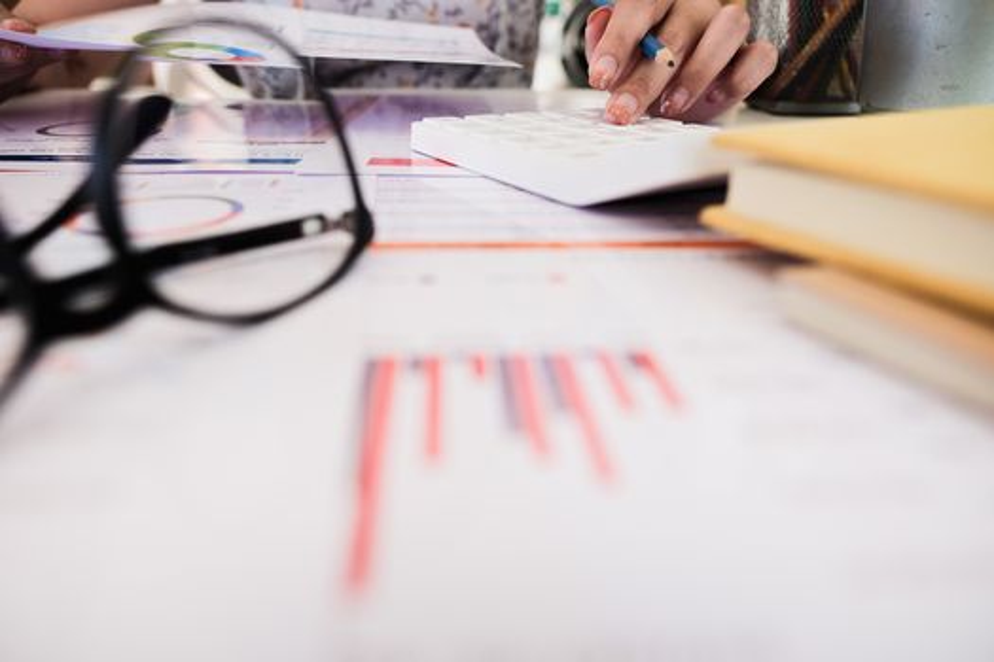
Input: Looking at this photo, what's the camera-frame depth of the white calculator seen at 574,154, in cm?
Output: 45.0 centimeters
